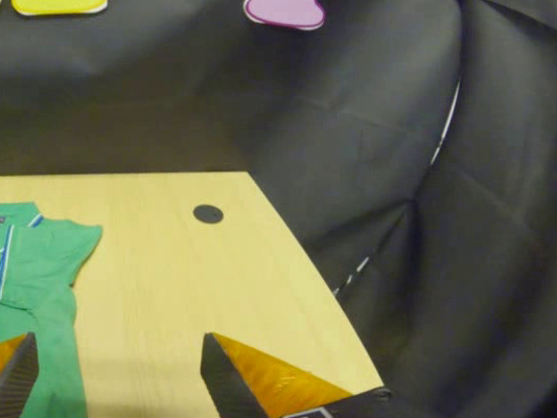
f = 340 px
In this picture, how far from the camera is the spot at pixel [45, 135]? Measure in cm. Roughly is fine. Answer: ~46 centimetres
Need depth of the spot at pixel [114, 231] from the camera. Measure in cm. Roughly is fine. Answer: ~47 centimetres
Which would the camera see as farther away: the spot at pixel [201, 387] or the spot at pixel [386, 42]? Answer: The spot at pixel [386, 42]
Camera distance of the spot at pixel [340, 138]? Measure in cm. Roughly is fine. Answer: ~68 centimetres
